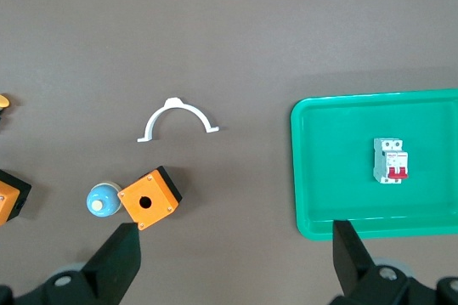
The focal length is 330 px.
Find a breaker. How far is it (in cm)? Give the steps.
Location: (390, 170)
Endpoints: (390, 183), (391, 138)
Size in pixels = sqrt((391 - 390)^2 + (183 - 138)^2) = 45 px
True size: about 7.7 cm
Distance from the camera = focal length * true size / size in pixels = 330 * 7.7 / 45 = 56.5 cm
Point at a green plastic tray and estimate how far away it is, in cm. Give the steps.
Location: (336, 129)
Endpoints: (383, 93), (391, 237)
Size in pixels = sqrt((391 - 383)^2 + (237 - 93)^2) = 144 px
True size: about 26.6 cm
Distance from the camera = focal length * true size / size in pixels = 330 * 26.6 / 144 = 61.0 cm
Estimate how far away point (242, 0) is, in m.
0.60
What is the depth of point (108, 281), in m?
0.12
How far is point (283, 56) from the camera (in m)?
0.61
